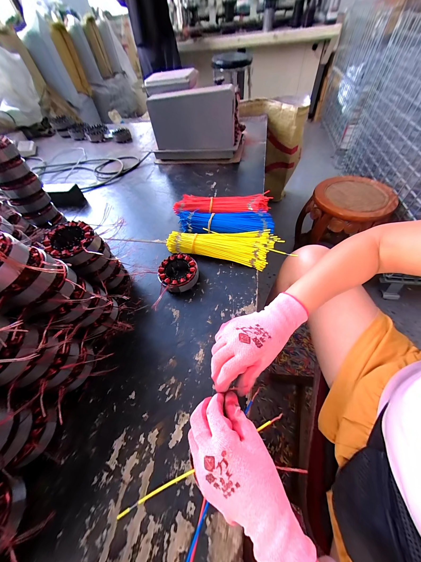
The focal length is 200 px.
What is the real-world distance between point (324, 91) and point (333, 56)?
21.8cm

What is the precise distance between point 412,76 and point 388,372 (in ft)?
3.751

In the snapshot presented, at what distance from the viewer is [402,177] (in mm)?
812

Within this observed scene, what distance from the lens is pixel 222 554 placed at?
22.5 cm

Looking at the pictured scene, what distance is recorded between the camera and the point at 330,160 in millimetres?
1577

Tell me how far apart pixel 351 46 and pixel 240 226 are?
1814 mm

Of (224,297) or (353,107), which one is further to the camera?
(353,107)

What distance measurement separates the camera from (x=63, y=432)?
1.042 feet

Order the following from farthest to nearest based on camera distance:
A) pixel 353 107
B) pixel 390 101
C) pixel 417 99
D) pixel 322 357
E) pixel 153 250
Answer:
pixel 353 107, pixel 390 101, pixel 417 99, pixel 153 250, pixel 322 357

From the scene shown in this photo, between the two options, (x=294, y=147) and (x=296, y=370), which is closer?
(x=296, y=370)

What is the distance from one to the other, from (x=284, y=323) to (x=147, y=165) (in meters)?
0.843

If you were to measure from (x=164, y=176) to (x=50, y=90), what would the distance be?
1377 mm

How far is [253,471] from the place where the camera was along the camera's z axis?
0.650 feet

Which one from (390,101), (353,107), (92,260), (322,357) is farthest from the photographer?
(353,107)

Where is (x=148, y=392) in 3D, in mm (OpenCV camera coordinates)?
(-105, 189, 334)

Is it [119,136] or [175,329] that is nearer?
[175,329]

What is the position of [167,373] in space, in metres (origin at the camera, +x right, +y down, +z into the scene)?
(-0.075, 0.162, 0.348)

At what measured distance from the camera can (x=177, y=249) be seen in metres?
0.488

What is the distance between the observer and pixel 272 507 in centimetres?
18.7

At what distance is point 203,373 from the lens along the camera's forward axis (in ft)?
1.111

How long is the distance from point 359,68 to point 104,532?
7.378 feet

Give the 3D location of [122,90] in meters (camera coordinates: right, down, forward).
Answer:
(-0.906, -1.967, 2.034)

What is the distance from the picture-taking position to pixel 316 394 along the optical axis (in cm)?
47.2
